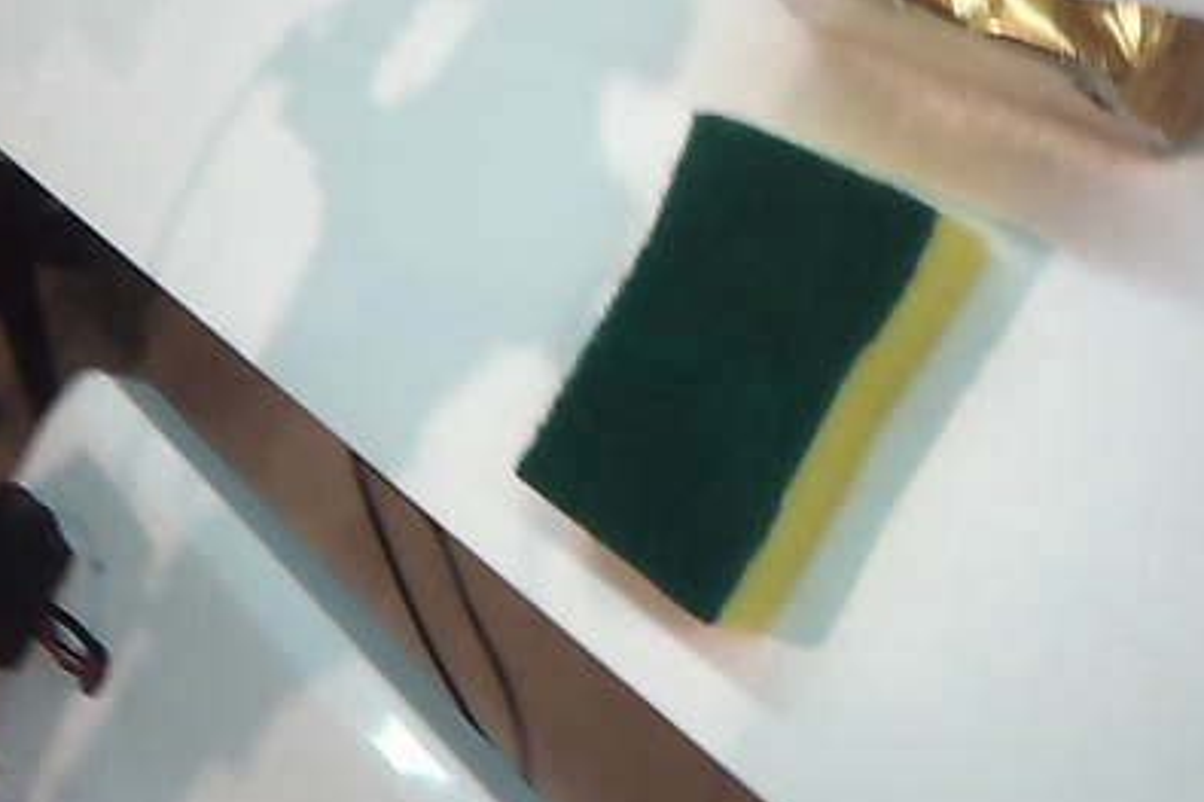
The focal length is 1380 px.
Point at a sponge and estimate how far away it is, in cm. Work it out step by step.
Position in the image: (790, 288)
Opposite edges: (643, 575), (849, 170)
Apparent size = sqrt((849 - 643)**2 + (575 - 170)**2) = 454 px
Actual size ~ 10.0 cm
Distance = focal length * actual size / apparent size = 1380 * 10.0 / 454 = 30.4 cm
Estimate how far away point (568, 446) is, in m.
0.336
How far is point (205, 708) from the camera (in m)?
0.465
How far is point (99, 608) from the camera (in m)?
0.515
